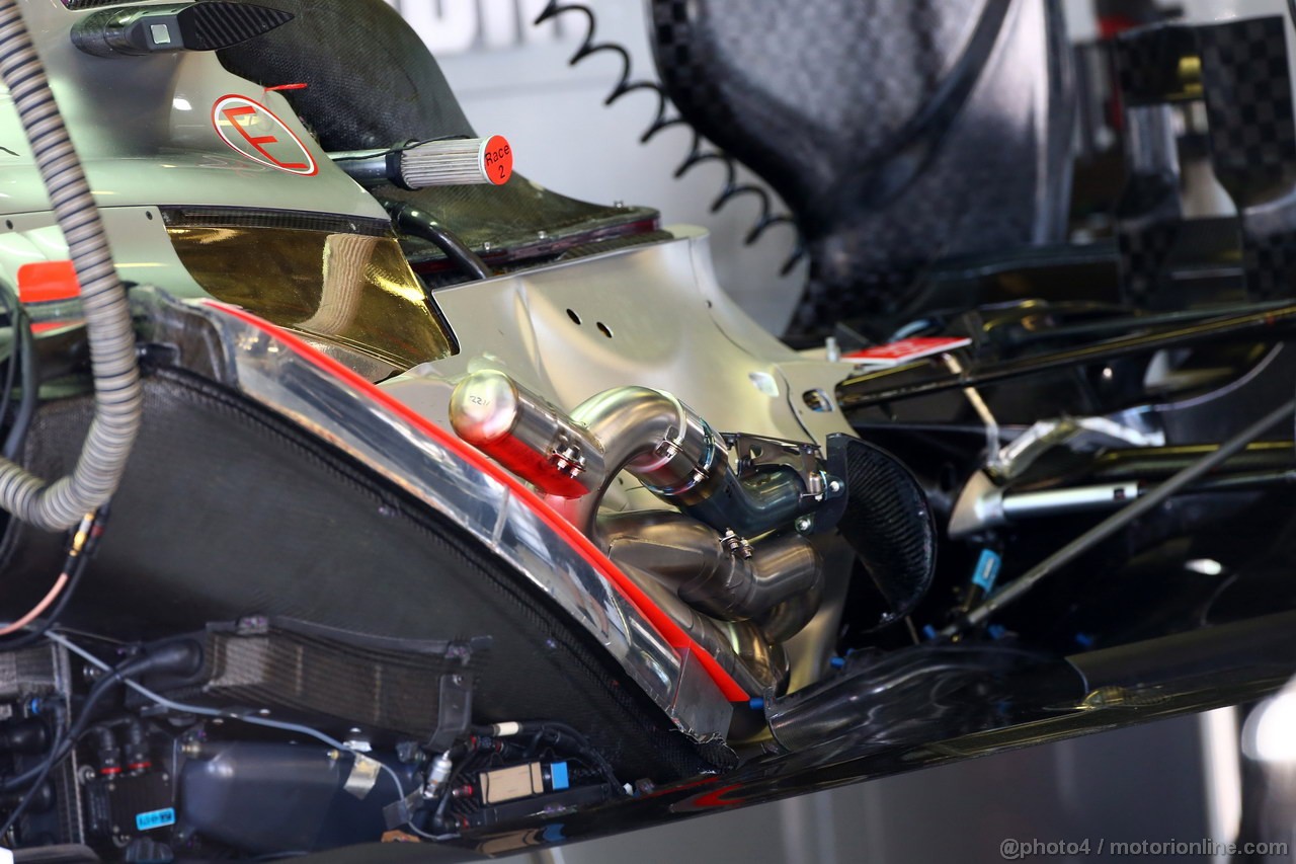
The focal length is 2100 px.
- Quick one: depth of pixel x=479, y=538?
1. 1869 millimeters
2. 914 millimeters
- 1.
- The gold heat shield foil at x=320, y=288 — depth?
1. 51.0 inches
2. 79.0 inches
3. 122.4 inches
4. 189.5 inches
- 2.
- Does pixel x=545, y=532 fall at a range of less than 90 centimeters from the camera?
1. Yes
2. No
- 2.
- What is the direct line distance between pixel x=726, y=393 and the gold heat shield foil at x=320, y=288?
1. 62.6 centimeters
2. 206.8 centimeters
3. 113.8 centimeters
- 1.
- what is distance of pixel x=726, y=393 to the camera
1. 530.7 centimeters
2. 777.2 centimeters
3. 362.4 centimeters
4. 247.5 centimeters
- 4.
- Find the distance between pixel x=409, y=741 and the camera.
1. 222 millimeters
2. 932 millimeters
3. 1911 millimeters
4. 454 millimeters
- 3.
